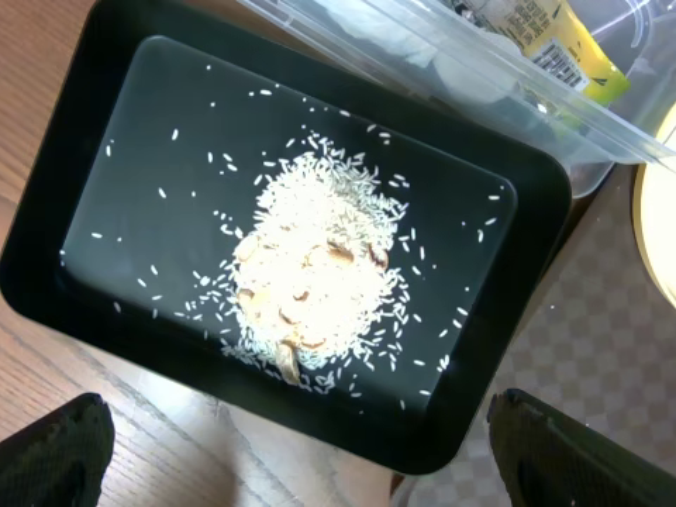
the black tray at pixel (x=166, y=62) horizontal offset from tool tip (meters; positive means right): -0.08
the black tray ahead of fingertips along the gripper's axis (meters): 0.23
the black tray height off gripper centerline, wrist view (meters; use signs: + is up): 0.06
